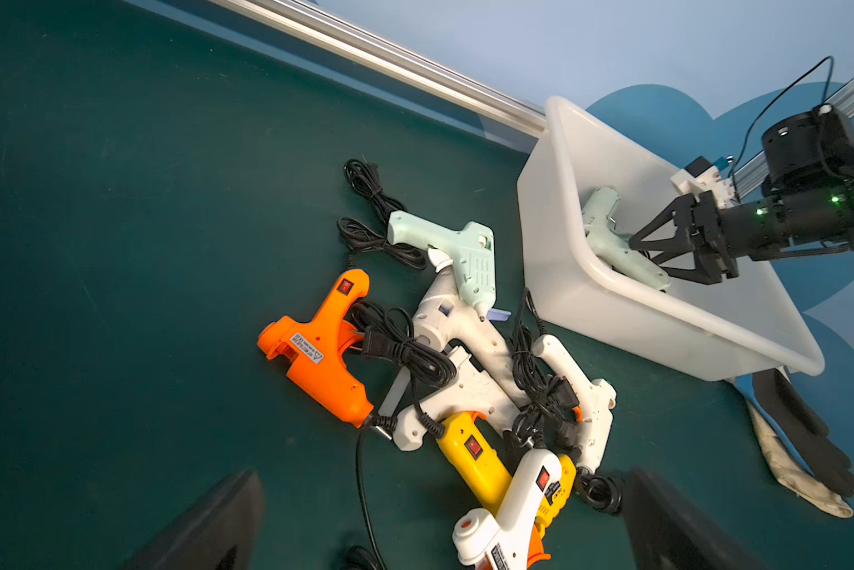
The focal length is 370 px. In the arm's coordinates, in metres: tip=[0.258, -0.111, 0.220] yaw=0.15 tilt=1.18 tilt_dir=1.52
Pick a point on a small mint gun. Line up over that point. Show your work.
Small mint gun: at (467, 246)
Where the gripper would land: (309, 530)
Offset right in the picture ≈ 0.091 m
Offset up in the picture ≈ 0.207 m
Picture right, in the arm's axes = (cos(yaw), sin(yaw)) = (cos(0.15), sin(0.15)) = (0.989, 0.149)
Picture up, in the arm's axes = (-sin(yaw), cos(yaw)) = (-0.149, 0.989)
Move = offset right × picture right + offset up × picture up = 0.091 × (0.989, 0.149) + 0.207 × (-0.149, 0.989) = (0.059, 0.218) m
New position = tip + move = (0.258, -0.111) + (0.059, 0.218) = (0.317, 0.107) m
Length of the move = √(0.059² + 0.218²) = 0.226 m
Lined up already (within 0.02 m)? 0.226 ≥ 0.02, so no
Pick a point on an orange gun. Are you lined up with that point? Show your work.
Orange gun: at (315, 343)
Where the gripper would land: (309, 530)
Offset right in the picture ≈ -0.022 m
Offset up in the picture ≈ 0.107 m
Picture right, in the arm's axes = (cos(yaw), sin(yaw)) = (cos(0.15), sin(0.15)) = (0.989, 0.149)
Picture up, in the arm's axes = (-sin(yaw), cos(yaw)) = (-0.149, 0.989)
Move = offset right × picture right + offset up × picture up = -0.022 × (0.989, 0.149) + 0.107 × (-0.149, 0.989) = (-0.038, 0.103) m
New position = tip + move = (0.258, -0.111) + (-0.038, 0.103) = (0.220, -0.008) m
Length of the move = √((-0.038)² + 0.103²) = 0.110 m
Lined up (within 0.02 m)? 0.110 ≥ 0.02, so no
